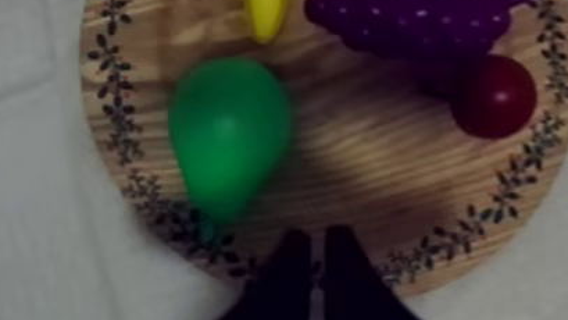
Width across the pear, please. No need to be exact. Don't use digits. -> six centimetres
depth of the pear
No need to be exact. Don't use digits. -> twenty-four centimetres
